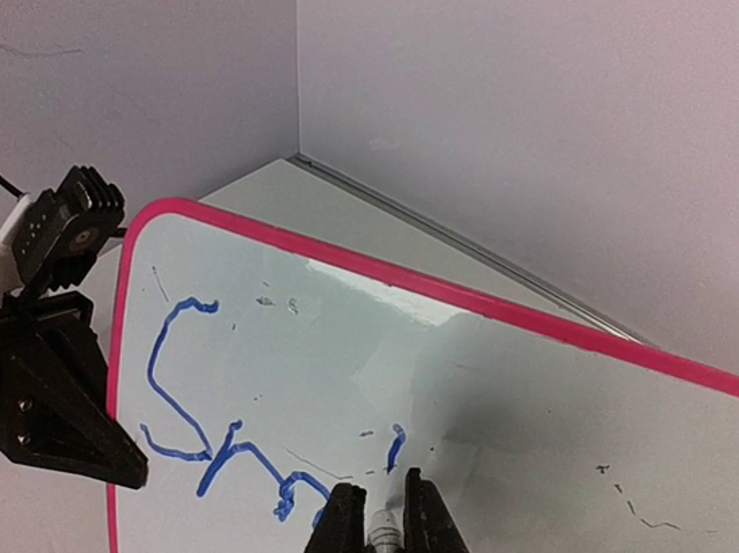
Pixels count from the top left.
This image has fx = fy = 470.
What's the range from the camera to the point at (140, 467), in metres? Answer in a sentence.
The depth of the point at (140, 467) is 0.172 m.
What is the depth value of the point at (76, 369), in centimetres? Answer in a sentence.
From the lens, the point at (76, 369) is about 18.3 cm away.
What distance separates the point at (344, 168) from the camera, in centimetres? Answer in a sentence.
In this image, the depth of the point at (344, 168) is roughly 70.6 cm.
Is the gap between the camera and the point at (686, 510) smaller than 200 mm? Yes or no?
Yes.
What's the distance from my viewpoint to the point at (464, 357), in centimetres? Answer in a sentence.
The camera is separated from the point at (464, 357) by 13.2 cm.
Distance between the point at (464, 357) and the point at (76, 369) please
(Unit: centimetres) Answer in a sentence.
The point at (76, 369) lies at a distance from the point at (464, 357) of about 17.1 cm.
